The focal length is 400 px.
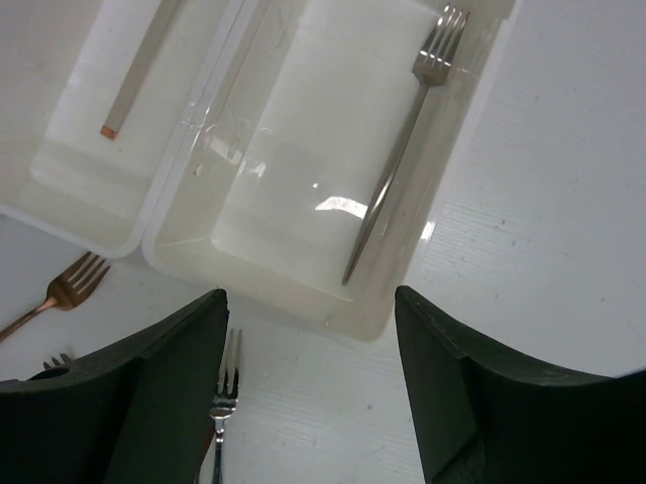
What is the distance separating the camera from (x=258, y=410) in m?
0.30

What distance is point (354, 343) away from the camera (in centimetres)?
21.4

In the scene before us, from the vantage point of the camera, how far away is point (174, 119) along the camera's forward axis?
0.30 m

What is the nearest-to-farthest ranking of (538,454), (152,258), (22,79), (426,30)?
(538,454) < (152,258) < (22,79) < (426,30)

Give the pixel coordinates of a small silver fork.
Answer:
(223, 388)

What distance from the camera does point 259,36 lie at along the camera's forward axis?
237 millimetres

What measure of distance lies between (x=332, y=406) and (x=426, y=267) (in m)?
0.13

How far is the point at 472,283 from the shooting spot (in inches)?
12.12

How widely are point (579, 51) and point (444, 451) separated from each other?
13.92 inches

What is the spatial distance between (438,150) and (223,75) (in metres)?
0.14

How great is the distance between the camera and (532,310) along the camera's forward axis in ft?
1.01

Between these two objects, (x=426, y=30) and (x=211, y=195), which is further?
(x=426, y=30)

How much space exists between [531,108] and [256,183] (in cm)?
22.4

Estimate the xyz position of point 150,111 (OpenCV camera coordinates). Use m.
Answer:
(-0.130, -0.100, 0.296)

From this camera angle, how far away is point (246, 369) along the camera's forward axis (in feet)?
0.98

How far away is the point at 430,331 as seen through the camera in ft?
0.32

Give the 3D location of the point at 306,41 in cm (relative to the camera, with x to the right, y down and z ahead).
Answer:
(-1.4, -15.6, 30.5)

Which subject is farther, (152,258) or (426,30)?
(426,30)
